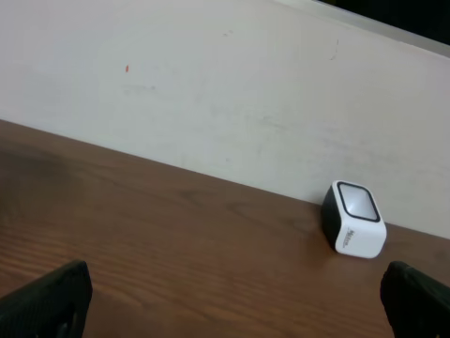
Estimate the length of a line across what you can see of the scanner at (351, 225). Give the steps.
Real size ~ 13.3 cm
Edge pixels: (346, 255), (360, 185)
Size in the image = sqrt((360 - 346)**2 + (255 - 185)**2) = 71 px
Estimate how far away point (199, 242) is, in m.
0.439
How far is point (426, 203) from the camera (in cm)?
65.4
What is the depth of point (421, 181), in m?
0.632
